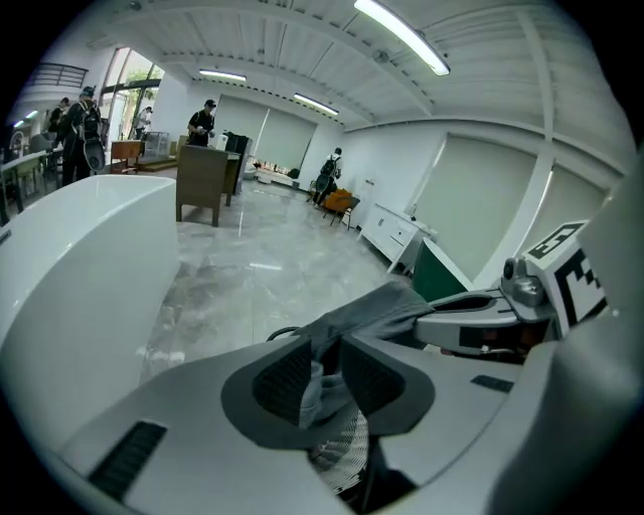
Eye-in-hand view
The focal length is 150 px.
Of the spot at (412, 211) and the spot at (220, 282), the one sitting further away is the spot at (412, 211).
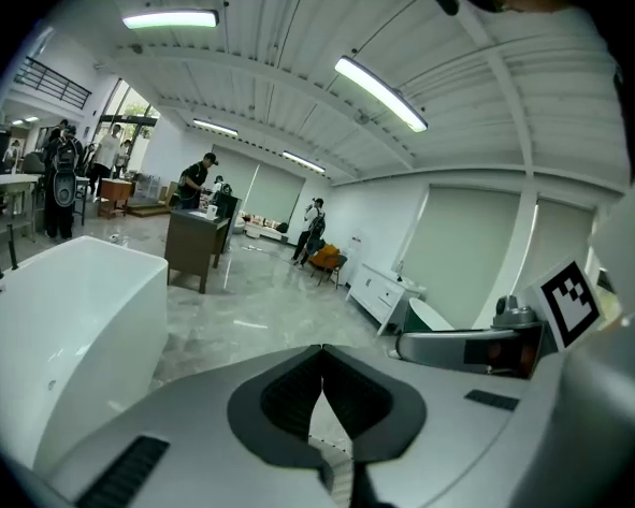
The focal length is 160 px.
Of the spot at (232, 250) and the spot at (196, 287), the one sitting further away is the spot at (232, 250).
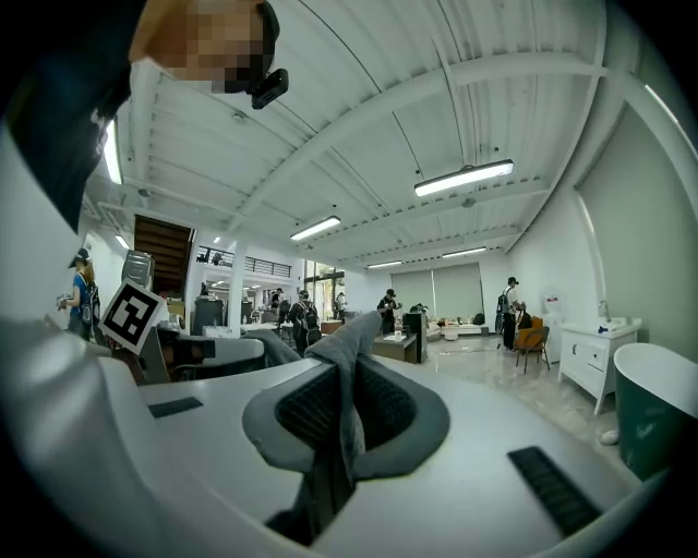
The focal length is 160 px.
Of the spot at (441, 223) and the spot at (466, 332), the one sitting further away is the spot at (466, 332).
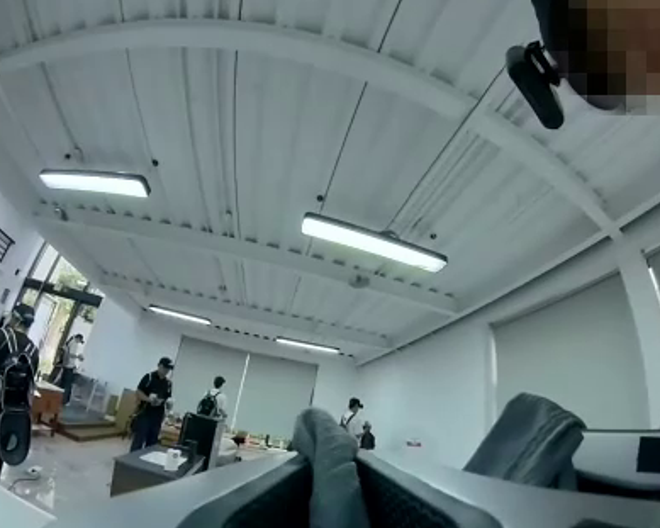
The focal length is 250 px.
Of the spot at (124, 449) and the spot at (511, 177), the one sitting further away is the spot at (124, 449).
